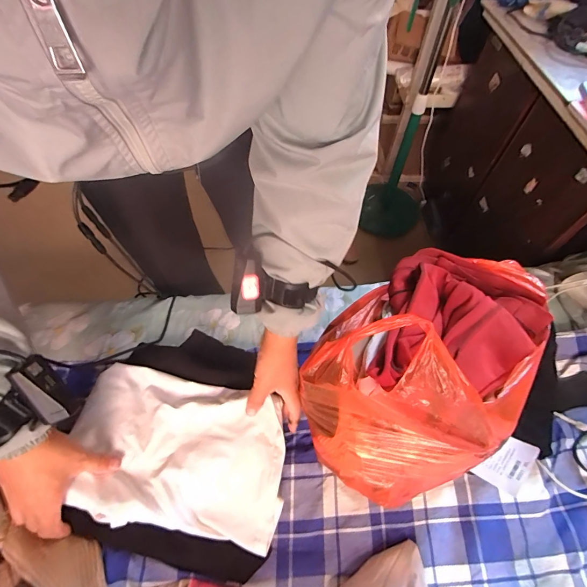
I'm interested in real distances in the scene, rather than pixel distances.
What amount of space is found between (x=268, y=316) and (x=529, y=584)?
490 millimetres

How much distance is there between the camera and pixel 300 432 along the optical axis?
529 millimetres

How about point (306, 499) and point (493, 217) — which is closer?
point (306, 499)

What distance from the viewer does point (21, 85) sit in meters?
0.129

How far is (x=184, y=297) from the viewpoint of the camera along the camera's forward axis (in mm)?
659

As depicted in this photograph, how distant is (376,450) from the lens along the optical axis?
40.7 centimetres

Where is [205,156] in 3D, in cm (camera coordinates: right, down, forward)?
(-6.5, -10.1, 24.4)

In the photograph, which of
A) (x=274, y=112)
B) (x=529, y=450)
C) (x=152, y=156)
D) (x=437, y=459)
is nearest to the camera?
(x=152, y=156)

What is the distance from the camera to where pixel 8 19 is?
111 mm

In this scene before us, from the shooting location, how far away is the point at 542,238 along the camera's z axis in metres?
0.775

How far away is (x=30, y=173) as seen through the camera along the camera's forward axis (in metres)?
0.213

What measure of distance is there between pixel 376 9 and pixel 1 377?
440 millimetres

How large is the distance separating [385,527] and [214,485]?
0.246 m

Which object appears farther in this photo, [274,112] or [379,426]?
[379,426]

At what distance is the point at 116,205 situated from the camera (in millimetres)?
547

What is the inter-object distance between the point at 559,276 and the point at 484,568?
1.775 ft

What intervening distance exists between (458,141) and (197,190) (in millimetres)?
955

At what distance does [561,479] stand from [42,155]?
2.311ft

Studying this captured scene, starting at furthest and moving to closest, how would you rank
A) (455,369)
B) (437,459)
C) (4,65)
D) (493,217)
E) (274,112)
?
(493,217) → (437,459) → (455,369) → (274,112) → (4,65)

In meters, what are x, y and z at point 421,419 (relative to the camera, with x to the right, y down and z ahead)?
(0.138, 0.136, 0.358)

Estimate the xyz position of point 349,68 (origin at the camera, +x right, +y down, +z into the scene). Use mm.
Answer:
(40, -161, 237)

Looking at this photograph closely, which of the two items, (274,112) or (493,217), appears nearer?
(274,112)

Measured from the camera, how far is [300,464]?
19.57 inches
